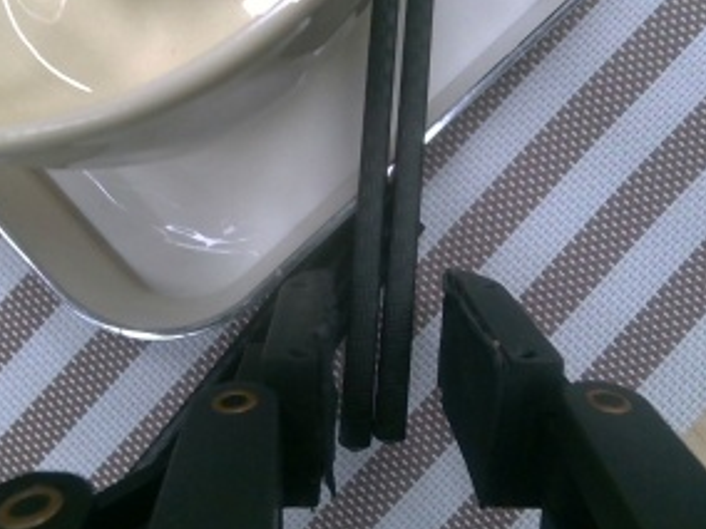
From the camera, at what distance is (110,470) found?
125 mm

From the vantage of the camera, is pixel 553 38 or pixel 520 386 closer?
pixel 520 386

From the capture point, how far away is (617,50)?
132 millimetres

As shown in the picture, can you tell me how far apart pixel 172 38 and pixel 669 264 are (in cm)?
12.6

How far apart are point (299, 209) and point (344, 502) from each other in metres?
0.070

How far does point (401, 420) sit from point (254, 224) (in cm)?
5.9

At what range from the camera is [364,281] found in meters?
0.097

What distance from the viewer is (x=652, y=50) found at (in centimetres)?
13.2

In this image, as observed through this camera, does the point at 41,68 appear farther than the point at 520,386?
Yes

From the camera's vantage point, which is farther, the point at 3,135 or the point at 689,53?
the point at 689,53

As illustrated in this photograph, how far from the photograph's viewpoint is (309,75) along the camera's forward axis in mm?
129

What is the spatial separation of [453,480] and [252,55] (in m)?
0.104

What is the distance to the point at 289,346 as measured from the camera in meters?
0.075

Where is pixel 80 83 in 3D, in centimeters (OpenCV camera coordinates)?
(-6.1, -4.0, 11.9)

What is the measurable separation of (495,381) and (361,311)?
0.030 m

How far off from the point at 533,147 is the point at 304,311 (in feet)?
0.251

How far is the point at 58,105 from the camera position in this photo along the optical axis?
4.48 inches

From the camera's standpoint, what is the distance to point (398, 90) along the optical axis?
0.103 m

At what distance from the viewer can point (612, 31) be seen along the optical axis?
5.21 inches

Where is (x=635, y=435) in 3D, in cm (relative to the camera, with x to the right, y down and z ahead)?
(3.3, 2.0, 6.3)

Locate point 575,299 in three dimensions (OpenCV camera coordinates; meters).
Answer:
(0.052, 0.008, 0.128)
